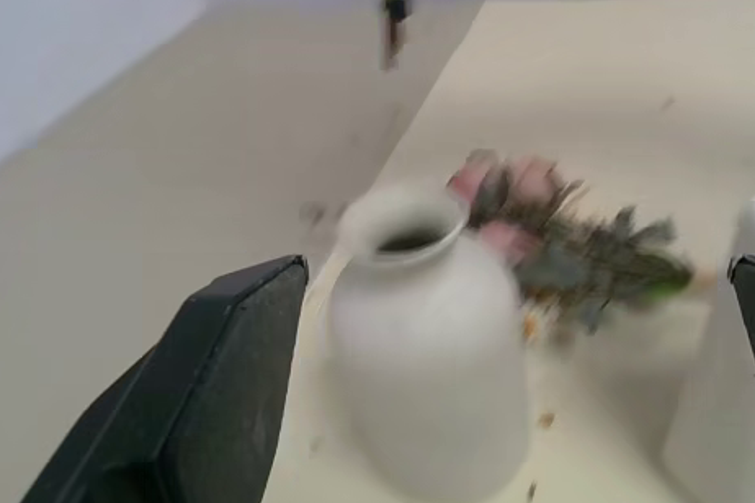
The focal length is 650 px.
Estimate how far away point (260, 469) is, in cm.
7.9
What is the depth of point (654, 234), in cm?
39.3
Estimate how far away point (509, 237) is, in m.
0.33
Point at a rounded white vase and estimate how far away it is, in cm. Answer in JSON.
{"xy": [425, 320], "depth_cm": 22.5}
